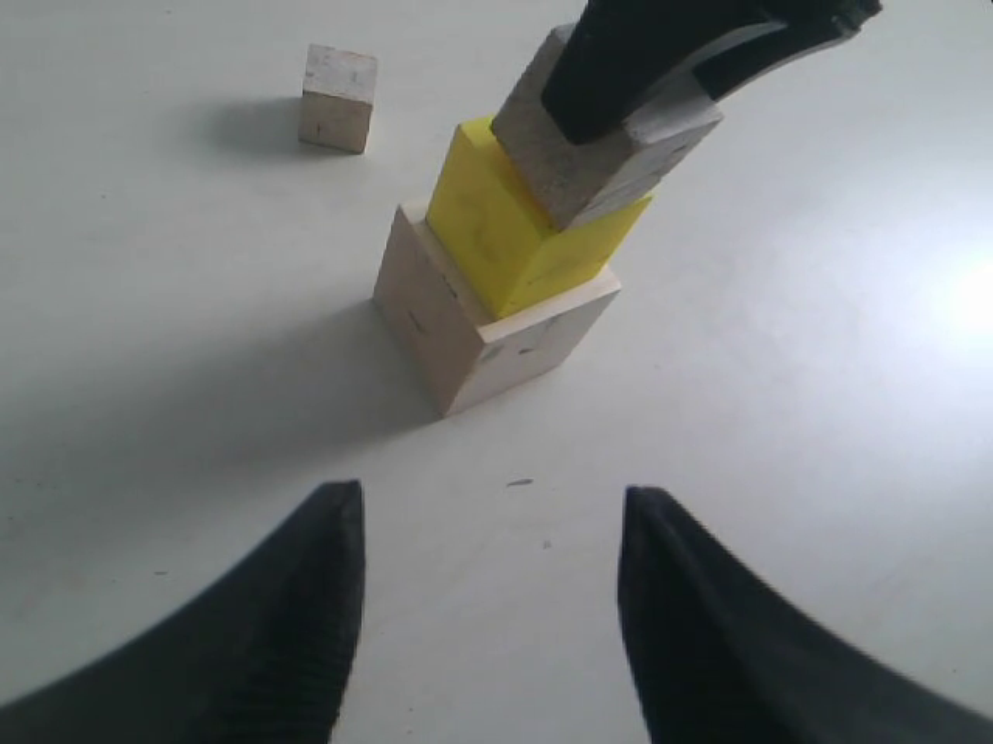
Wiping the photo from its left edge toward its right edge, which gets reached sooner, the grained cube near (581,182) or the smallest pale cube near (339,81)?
The smallest pale cube
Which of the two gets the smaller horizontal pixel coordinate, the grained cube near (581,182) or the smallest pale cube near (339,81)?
The smallest pale cube
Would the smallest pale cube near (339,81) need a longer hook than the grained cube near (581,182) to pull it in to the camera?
Yes
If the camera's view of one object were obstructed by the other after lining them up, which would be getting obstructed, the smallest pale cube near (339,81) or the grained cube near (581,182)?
The smallest pale cube
